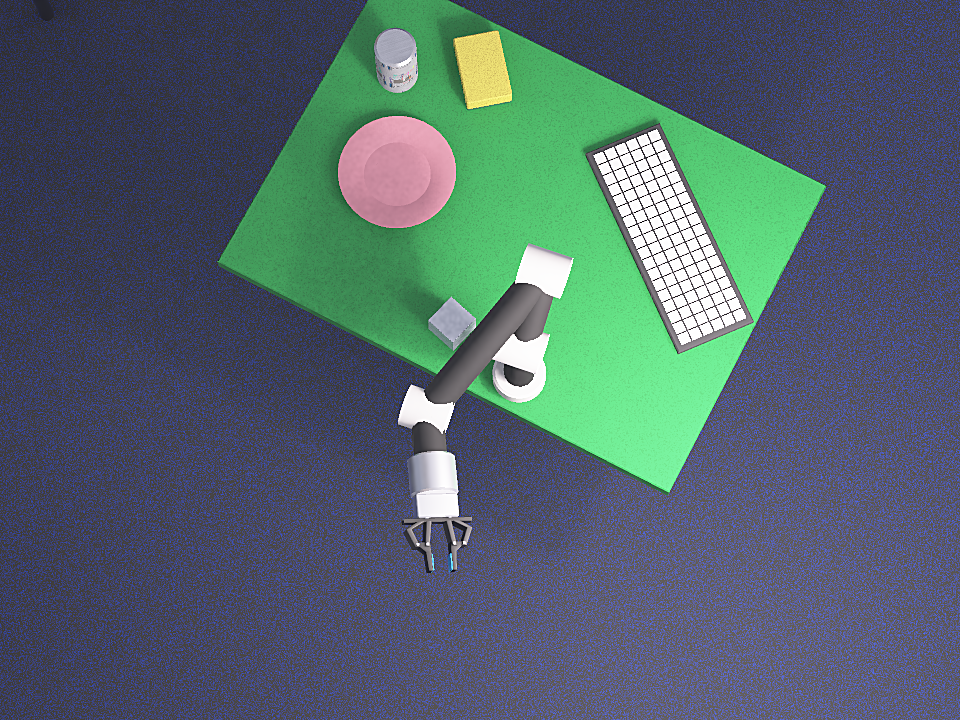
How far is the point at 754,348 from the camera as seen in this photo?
4.510 m

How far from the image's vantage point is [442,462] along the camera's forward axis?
3513mm

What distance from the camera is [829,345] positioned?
4511 mm

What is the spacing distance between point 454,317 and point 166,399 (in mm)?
949

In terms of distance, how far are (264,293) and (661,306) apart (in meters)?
1.035

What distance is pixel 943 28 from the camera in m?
4.668

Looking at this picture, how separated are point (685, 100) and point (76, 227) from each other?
1.192 m

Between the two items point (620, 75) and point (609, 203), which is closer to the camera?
point (609, 203)

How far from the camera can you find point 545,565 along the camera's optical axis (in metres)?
4.408

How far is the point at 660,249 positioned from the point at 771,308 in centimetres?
79.3

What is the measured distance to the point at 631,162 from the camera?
3.821m

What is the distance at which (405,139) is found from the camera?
384.2 cm

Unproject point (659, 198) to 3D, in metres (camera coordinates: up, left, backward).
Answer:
(0.256, -0.285, -3.807)

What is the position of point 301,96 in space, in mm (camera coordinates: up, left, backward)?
(508, 344, -4632)

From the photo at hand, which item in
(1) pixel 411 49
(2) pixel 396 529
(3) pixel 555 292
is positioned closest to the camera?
(3) pixel 555 292

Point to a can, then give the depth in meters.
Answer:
[396,60], 3.752 meters

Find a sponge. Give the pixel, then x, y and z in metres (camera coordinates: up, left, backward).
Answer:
[482, 70], at (0.463, -0.004, -3.841)

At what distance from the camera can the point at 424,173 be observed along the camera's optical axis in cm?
383.0
